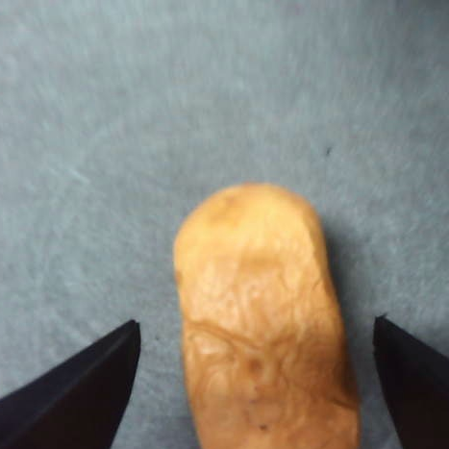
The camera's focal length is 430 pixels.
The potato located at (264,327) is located 2 cm from the end effector's fingertips.
